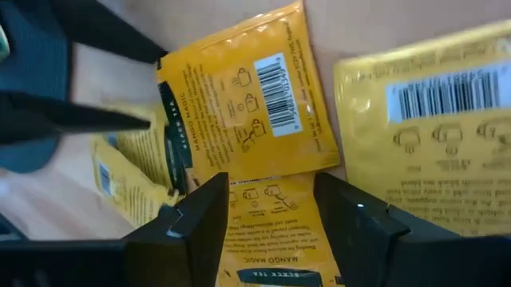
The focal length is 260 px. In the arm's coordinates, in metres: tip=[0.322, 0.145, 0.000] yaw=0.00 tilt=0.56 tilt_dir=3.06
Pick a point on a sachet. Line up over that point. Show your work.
Sachet: at (270, 231)
Where the gripper would land: (282, 182)
Offset right in the image ≈ -0.004 m
Offset up in the image ≈ -0.025 m
Image right, in the arm's axes = (cos(yaw), sin(yaw)) = (cos(0.00), sin(0.00)) = (1.000, 0.000)
Image up, in the arm's axes = (-sin(yaw), cos(yaw)) = (0.000, 1.000)
Move = offset right × image right + offset up × image up = -0.004 × (1.000, 0.000) + (-0.025) × (0.000, 1.000) = (-0.004, -0.025) m
Goal = tip + move = (0.322, 0.145) + (-0.004, -0.025) = (0.318, 0.120) m
Length of the move = √((-0.004)² + (-0.025)²) = 0.025 m
Lined up before the move (within 0.02 m)? 0.025 ≥ 0.02, so no
